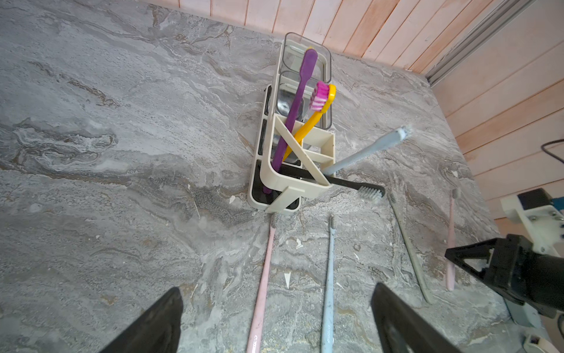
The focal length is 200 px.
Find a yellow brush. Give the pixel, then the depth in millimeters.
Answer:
(307, 125), 193 millimeters

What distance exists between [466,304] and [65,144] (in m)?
0.67

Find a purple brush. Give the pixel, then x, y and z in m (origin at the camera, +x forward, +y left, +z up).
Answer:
(301, 92), at (0.203, -0.025, 0.085)

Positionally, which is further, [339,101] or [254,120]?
[339,101]

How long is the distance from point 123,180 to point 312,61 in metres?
0.26

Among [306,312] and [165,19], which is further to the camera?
[165,19]

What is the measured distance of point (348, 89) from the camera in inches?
18.55

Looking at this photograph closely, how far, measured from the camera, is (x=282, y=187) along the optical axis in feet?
0.72

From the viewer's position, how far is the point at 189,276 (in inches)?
9.47

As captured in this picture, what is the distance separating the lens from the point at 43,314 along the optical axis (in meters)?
0.19

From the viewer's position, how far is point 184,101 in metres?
0.33

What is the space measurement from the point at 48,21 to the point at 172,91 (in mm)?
203

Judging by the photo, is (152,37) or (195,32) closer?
(152,37)

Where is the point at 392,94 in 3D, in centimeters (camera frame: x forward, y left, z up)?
(52.2, -30.5, 21.2)

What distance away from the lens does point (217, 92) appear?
351mm

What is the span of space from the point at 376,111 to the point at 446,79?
0.36m

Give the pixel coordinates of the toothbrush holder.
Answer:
[299, 190]

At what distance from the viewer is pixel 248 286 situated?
0.26 m

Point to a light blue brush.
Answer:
(366, 149)

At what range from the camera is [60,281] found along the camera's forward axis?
0.20 m

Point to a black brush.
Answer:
(345, 184)

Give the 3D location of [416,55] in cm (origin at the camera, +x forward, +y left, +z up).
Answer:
(58.8, -41.7, 34.8)
